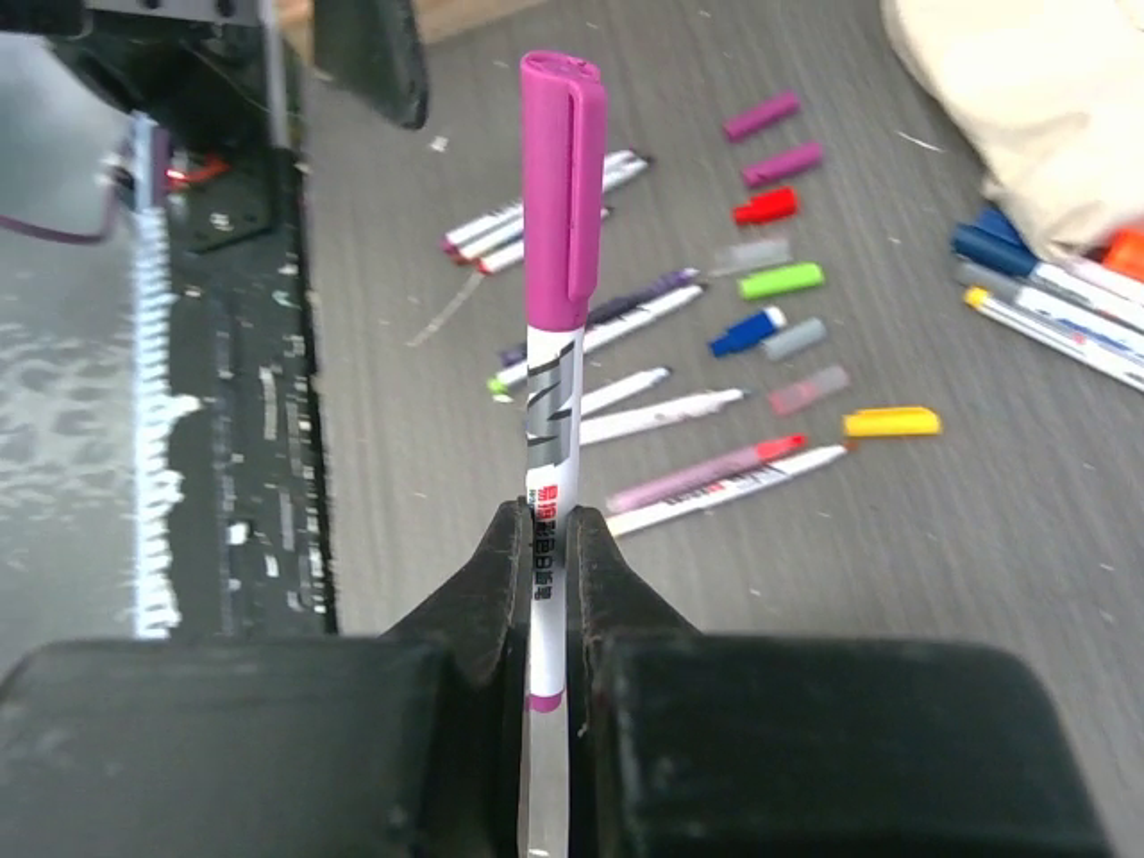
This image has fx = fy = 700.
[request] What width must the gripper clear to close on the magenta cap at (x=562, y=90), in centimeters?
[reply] 1.2 cm
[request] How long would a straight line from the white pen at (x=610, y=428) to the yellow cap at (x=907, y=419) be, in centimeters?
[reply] 14.6 cm
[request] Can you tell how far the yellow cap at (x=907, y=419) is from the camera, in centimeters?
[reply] 33.8 cm
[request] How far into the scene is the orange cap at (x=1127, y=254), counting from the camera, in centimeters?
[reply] 32.3 cm
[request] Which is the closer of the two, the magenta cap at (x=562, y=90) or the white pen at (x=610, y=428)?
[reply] the magenta cap
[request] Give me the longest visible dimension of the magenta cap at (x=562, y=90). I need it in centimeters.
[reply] 4.2 cm
